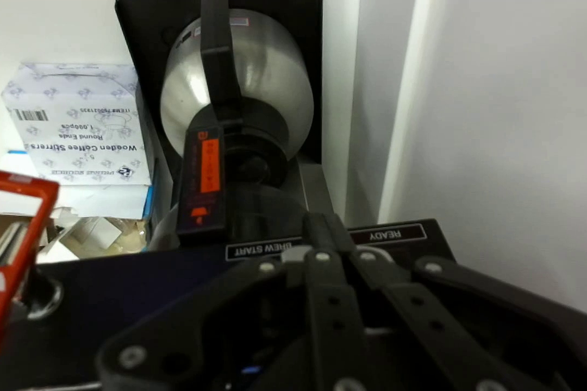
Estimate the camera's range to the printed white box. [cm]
44.6
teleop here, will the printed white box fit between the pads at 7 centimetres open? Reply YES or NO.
NO
